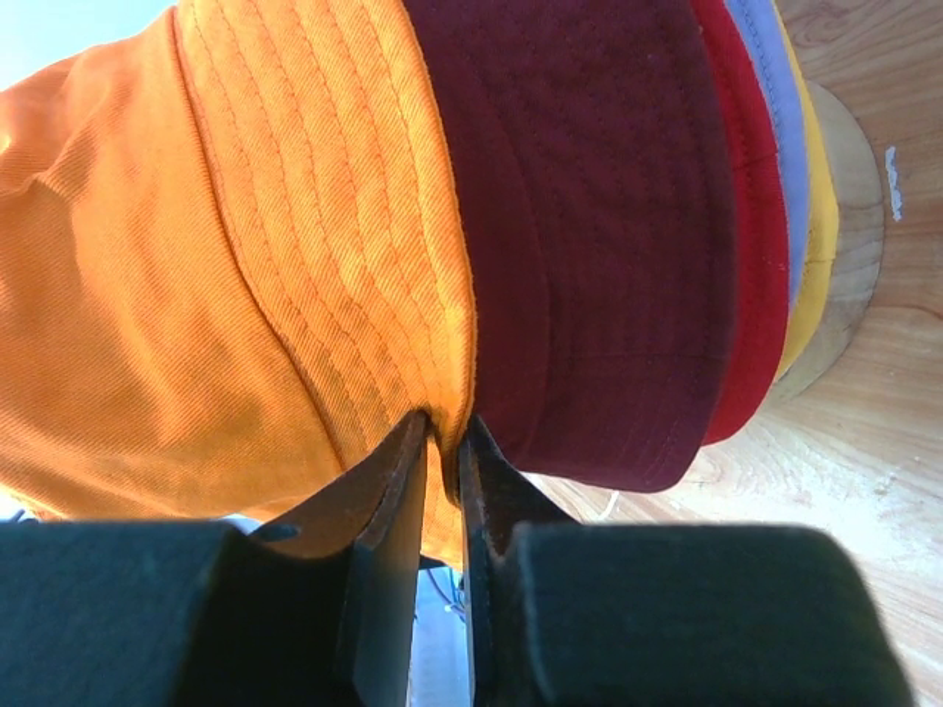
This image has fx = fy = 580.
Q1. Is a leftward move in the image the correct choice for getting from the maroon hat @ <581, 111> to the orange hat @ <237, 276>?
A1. yes

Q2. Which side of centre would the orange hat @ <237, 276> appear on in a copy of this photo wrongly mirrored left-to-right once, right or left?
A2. right

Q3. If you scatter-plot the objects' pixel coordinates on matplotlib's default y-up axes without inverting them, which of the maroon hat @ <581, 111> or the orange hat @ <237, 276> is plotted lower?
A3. the maroon hat

